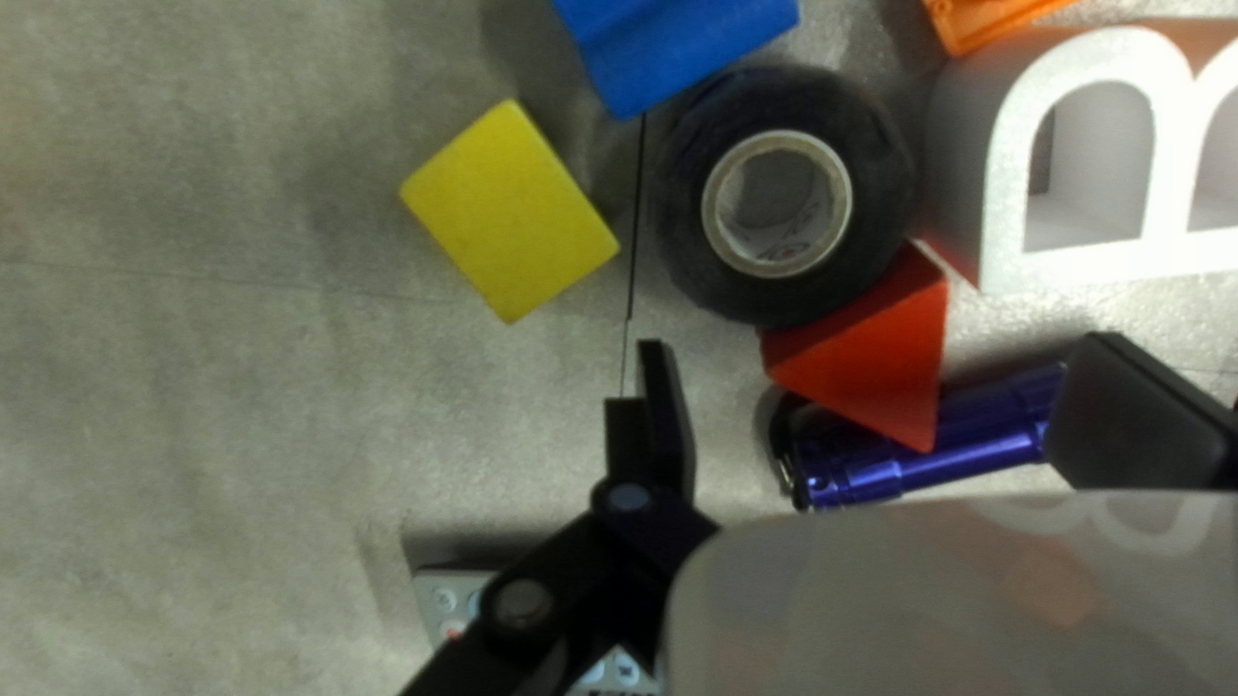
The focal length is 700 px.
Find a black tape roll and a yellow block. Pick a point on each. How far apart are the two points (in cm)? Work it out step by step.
Black tape roll: pixel (881, 193), depth ≈ 14.3 cm
Yellow block: pixel (510, 214), depth ≈ 15.1 cm
Difference in the image plane ≈ 7.8 cm
Depth difference = 15.1 - 14.3 = 0.8 cm
Total distance = sqrt(difference in the image plane^2 + depth difference^2) = sqrt(7.8^2 + 0.8^2) = 7.8 cm
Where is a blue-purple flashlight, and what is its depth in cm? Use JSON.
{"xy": [966, 439], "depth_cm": 17.8}
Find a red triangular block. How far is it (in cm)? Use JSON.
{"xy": [877, 354], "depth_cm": 14.9}
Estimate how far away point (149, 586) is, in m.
0.259
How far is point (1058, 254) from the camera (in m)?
0.138
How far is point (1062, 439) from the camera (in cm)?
15.0
